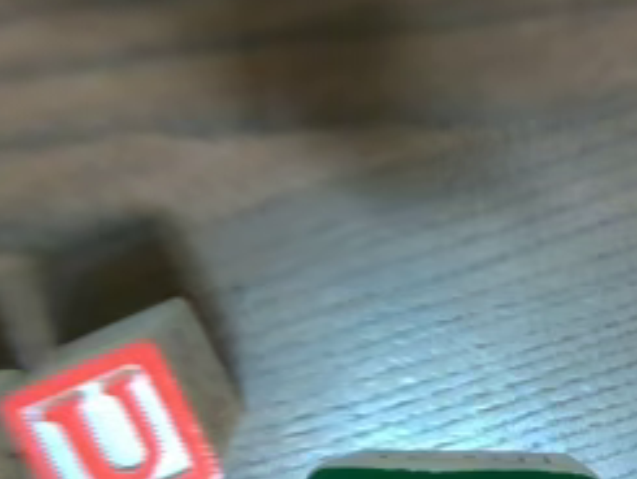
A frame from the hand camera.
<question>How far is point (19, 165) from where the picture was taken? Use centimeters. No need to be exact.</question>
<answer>About 18 cm.</answer>
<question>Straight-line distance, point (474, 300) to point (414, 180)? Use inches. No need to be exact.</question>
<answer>It's about 1 in.</answer>
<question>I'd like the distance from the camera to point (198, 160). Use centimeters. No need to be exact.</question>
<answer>Depth: 18 cm.</answer>
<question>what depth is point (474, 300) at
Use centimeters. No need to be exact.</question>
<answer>I'd say 18 cm.</answer>
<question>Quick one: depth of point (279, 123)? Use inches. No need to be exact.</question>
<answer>About 7 in from the camera.</answer>
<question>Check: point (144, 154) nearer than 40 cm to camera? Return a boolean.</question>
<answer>true</answer>
